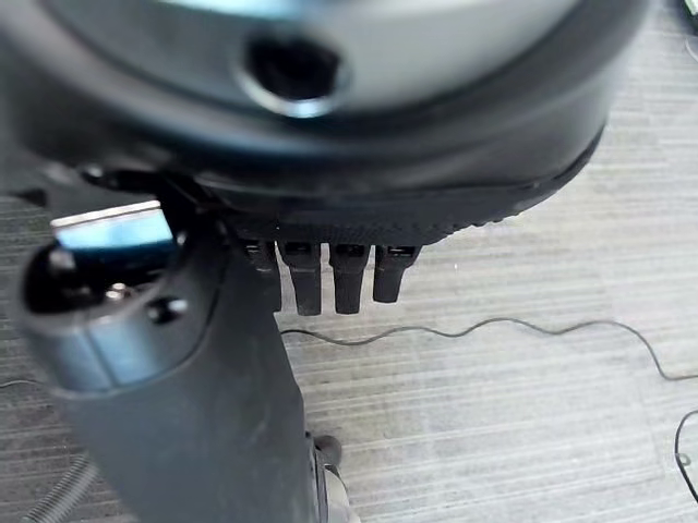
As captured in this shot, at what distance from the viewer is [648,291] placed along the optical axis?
2.354 feet

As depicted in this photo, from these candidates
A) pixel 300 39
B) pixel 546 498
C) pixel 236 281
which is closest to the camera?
pixel 300 39

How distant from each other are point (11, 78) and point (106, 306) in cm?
3.3

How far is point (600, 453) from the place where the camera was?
62.6 cm

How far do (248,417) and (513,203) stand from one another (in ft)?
0.24

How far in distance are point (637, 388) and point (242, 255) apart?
88.3cm

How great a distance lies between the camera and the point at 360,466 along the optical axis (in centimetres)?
58.0

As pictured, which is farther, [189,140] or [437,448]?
[437,448]

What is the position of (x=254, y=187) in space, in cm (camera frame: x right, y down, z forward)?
(-1.7, -1.6, 6.1)

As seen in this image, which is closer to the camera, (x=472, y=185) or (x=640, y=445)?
(x=472, y=185)

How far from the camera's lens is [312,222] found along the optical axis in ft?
0.26

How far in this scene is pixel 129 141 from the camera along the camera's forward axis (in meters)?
0.05

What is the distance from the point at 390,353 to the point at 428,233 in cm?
56.7

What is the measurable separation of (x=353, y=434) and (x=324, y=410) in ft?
0.22

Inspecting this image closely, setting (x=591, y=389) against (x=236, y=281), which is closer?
(x=236, y=281)

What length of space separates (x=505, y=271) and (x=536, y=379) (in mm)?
220

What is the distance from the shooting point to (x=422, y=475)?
586mm

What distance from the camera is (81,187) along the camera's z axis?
0.05 meters

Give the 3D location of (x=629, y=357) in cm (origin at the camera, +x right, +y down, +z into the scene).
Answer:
(58.2, 17.2, 67.8)

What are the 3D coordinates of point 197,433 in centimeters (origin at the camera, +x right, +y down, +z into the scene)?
(-2.6, 2.8, 5.8)

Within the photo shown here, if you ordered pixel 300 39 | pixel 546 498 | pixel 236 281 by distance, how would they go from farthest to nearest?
pixel 546 498
pixel 236 281
pixel 300 39

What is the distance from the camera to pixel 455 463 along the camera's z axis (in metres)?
0.60

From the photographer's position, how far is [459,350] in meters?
0.64
